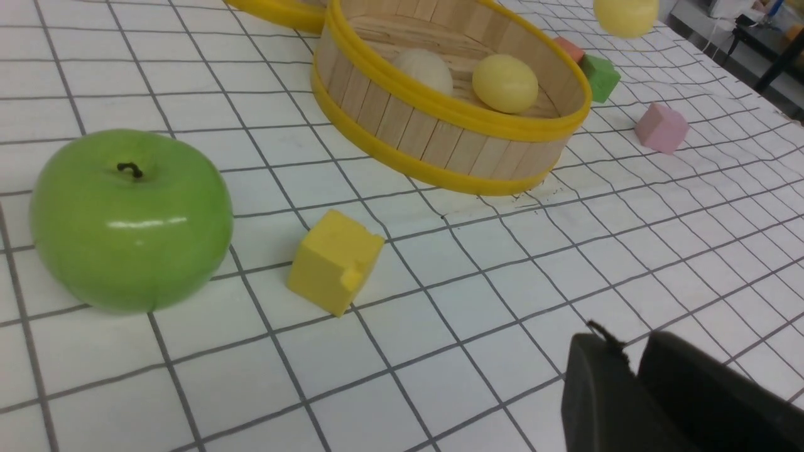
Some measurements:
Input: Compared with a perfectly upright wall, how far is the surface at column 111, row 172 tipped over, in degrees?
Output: roughly 88 degrees
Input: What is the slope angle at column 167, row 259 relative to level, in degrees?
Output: roughly 67 degrees
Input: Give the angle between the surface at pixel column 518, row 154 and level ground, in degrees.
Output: roughly 87 degrees
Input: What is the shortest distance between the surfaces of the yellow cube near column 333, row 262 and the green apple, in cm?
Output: roughly 3.6 centimetres
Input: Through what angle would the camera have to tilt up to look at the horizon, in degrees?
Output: roughly 40 degrees
